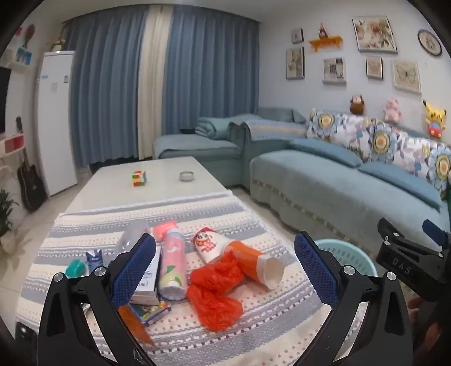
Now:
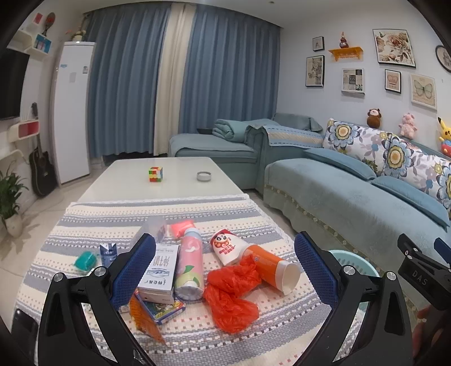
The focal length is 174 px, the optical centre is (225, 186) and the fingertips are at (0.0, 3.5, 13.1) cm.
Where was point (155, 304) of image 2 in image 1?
[141, 306]
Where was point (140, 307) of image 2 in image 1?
[126, 310]
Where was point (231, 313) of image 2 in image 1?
[215, 311]
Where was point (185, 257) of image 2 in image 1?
[167, 258]
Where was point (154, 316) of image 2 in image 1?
[141, 317]
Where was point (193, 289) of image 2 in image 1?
[176, 289]
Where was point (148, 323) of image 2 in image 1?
[135, 325]
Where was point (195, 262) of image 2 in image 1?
[177, 262]
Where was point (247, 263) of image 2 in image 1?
[228, 260]
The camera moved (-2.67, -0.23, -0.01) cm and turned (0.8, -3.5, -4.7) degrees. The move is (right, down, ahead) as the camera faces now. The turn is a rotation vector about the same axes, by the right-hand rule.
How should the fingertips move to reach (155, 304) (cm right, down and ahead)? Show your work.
Match in image 1: (141, 306)
Lens distortion: too large to triangulate
Estimated depth ≈ 21.2 cm
Right of the camera ≈ -11.1 cm
Down from the camera ≈ 18.9 cm
Offset = (right, down, depth) - fingertips = (-11.1, 18.9, 21.2) - (0.0, 3.5, 13.1) = (-11.1, 15.4, 8.1) cm
Between the fingers? no
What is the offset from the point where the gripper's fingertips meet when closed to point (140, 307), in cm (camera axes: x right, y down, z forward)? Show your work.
Match in image 1: (126, 310)
Lens distortion: too large to triangulate
Estimated depth ≈ 19.6 cm
Right of the camera ≈ -13.3 cm
Down from the camera ≈ 18.9 cm
Offset = (right, down, depth) - fingertips = (-13.3, 18.9, 19.6) - (0.0, 3.5, 13.1) = (-13.3, 15.4, 6.5) cm
Between the fingers? no
